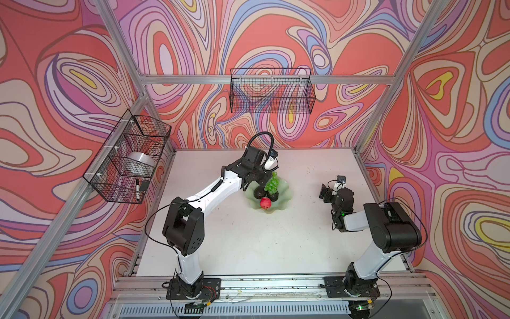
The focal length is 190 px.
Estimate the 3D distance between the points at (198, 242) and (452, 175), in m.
0.854
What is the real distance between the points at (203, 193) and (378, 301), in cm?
75.3
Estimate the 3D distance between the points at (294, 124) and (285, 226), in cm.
58.9
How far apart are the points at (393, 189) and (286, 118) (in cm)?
65.6
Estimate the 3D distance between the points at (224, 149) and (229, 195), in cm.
72.2
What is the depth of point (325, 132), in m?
1.190
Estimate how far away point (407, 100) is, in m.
0.868
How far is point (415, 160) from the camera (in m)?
0.821
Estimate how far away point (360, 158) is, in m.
1.266
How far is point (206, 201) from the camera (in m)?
0.514
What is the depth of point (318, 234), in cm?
90.2
